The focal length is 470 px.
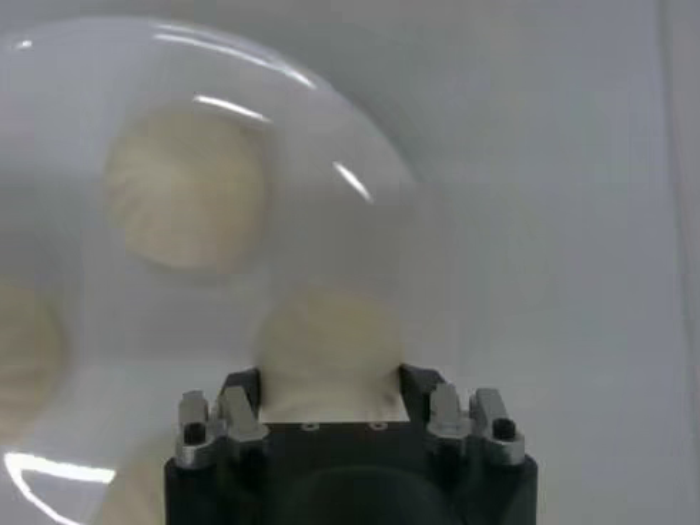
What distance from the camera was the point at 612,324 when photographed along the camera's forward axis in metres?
0.317

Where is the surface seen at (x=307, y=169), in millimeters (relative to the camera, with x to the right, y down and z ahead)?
(-24, -50, 256)

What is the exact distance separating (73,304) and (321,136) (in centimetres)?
15.4

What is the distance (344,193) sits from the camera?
0.259 metres

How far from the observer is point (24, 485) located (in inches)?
9.31

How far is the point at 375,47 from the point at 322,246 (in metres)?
0.127

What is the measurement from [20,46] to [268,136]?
12.3 cm

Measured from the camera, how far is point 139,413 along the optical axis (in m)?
0.251

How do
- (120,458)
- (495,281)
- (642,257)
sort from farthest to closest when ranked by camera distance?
1. (642,257)
2. (495,281)
3. (120,458)

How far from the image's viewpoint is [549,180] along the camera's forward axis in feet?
1.024

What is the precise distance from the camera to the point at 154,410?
253mm

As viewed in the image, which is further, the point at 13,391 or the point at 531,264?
the point at 531,264

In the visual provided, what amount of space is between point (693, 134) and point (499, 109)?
135 millimetres

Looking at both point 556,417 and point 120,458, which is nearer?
point 120,458

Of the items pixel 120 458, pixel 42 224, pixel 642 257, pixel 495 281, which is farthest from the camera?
pixel 642 257

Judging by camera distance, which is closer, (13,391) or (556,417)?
(13,391)

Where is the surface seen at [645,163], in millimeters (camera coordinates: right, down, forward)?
(196, -66, 331)

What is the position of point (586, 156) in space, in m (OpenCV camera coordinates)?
(0.153, -0.069, 0.320)

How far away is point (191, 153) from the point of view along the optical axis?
237 millimetres

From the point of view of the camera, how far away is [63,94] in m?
0.219

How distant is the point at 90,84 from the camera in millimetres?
223

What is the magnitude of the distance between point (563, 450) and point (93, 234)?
30.3 centimetres

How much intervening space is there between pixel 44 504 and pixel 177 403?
0.284 ft
